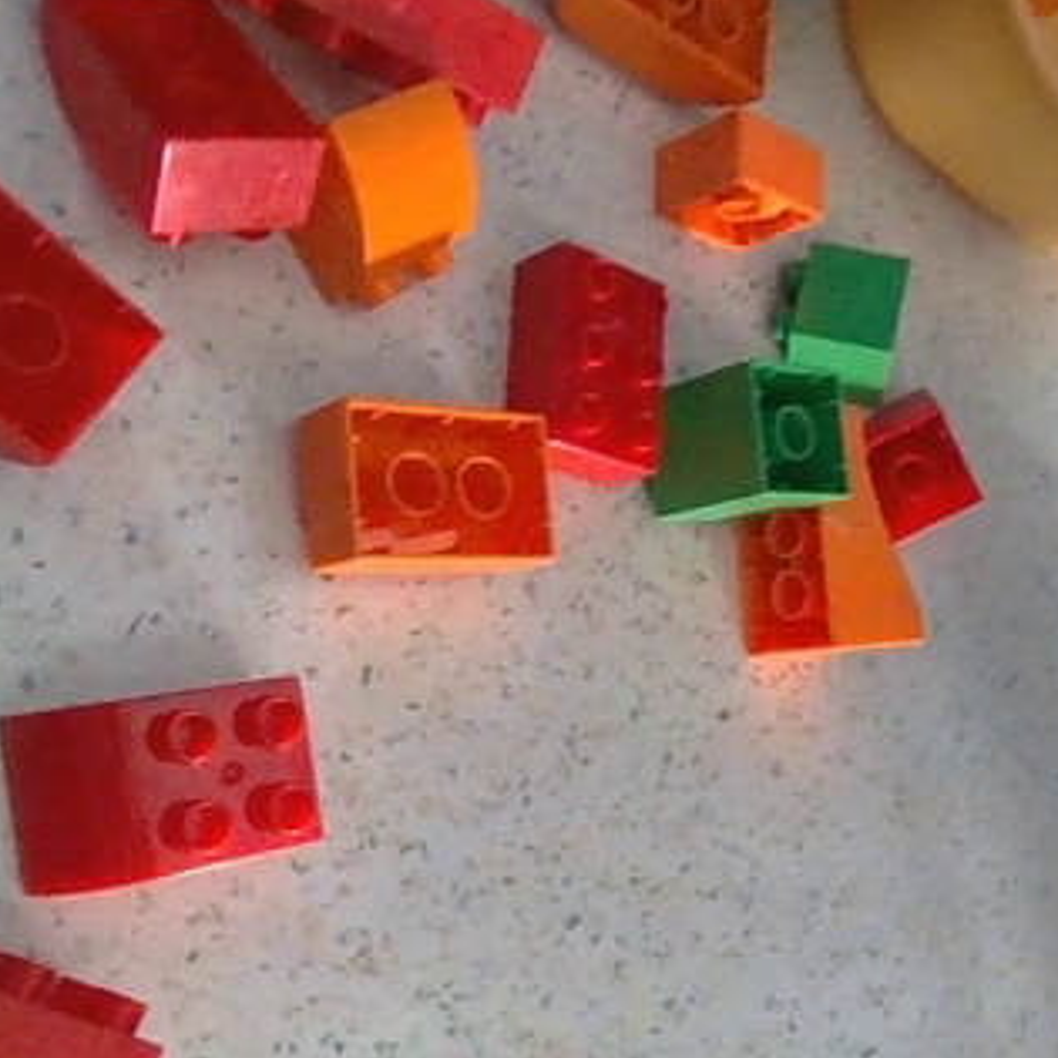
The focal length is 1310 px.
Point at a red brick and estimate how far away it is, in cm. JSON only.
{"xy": [156, 780], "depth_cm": 22.4}
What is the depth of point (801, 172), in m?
0.333
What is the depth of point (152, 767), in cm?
22.3
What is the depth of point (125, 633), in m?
0.240
